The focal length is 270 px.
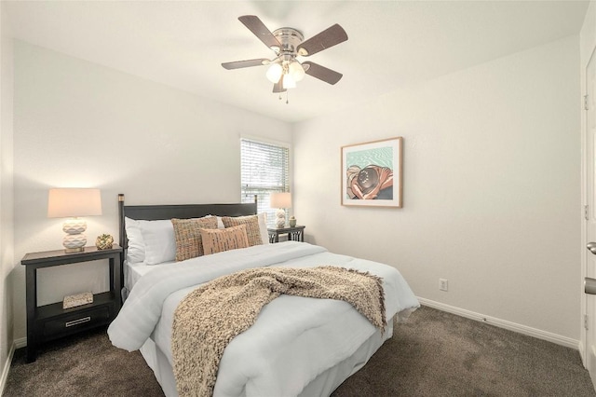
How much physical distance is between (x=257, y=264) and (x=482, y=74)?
284cm

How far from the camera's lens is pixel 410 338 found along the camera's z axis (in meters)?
2.35

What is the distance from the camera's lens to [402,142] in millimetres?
3234

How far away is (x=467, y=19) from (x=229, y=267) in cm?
257

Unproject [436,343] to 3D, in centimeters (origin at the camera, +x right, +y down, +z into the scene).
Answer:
(118, 124, 228)

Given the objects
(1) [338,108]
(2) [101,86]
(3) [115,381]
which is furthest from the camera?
(1) [338,108]

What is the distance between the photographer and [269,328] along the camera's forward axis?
125cm

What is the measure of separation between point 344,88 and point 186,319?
2890 mm

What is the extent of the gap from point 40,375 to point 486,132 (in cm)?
419

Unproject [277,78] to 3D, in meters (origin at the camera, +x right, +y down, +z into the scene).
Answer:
(-0.16, -0.93, 2.07)

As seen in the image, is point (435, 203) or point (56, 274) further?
point (435, 203)

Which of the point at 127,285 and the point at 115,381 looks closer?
the point at 115,381

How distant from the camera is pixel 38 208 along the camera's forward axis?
7.68 ft

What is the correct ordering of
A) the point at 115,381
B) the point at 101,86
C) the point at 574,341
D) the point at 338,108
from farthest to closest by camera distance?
the point at 338,108 → the point at 101,86 → the point at 574,341 → the point at 115,381

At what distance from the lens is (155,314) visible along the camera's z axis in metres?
1.63

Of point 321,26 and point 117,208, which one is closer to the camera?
point 321,26

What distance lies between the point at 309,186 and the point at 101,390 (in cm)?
332

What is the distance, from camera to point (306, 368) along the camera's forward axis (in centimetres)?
129

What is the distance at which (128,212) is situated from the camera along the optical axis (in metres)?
2.80

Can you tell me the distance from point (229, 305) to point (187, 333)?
23cm

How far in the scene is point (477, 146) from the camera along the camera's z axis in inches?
106

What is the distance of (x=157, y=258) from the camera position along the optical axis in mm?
2510

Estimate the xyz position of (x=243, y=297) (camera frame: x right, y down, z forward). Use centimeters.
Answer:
(-30, 55, 148)
